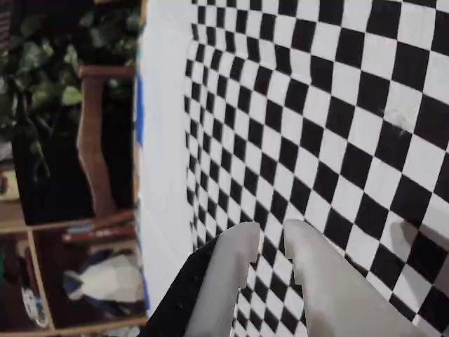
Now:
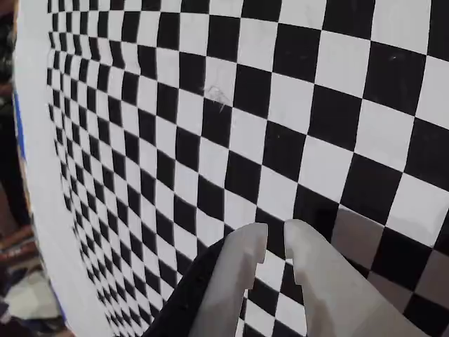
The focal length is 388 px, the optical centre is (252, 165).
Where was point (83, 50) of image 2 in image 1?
[237, 48]
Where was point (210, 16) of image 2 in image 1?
[398, 43]
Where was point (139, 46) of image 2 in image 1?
[313, 57]
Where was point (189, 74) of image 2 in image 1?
[370, 95]
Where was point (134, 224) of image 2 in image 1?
[273, 230]
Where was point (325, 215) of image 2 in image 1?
out of view
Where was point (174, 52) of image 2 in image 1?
[355, 70]
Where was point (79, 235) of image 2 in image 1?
[197, 231]
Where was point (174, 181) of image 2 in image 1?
[334, 195]
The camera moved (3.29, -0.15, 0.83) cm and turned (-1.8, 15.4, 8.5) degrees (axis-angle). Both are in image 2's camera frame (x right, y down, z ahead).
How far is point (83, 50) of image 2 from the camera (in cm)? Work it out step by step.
Same point in image 1: (237, 48)
Lens distortion: too large to triangulate
Depth by eye: about 27.3 cm
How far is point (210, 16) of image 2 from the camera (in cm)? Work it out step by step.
Same point in image 1: (398, 43)
Lens distortion: too large to triangulate
Depth by eye: about 16.3 cm
